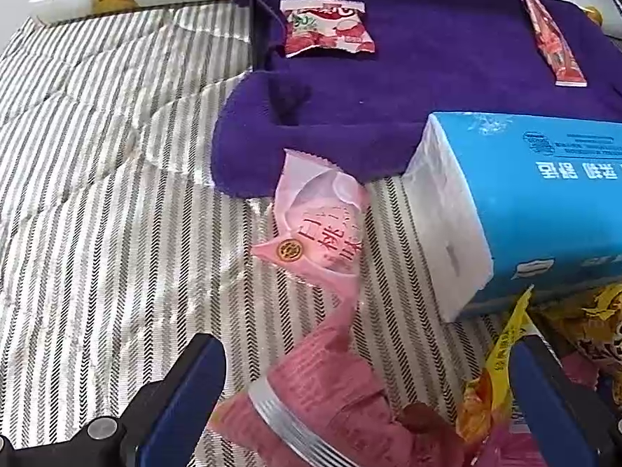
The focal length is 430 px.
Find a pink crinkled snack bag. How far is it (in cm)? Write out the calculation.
Location: (318, 202)
Endpoints: (273, 208), (361, 239)
Span in the image = sqrt((361 - 273)^2 + (239 - 208)^2) = 93 px
Actual span ≈ 4.3 cm
Distance from the camera = focal length * actual span / span in the image = 430 * 4.3 / 93 = 19.9 cm
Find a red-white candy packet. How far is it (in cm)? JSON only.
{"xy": [314, 21], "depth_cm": 28.2}
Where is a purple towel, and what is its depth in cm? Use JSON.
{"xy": [454, 43], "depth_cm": 33.1}
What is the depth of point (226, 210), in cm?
21.3
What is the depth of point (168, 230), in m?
0.20
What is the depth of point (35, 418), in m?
0.13
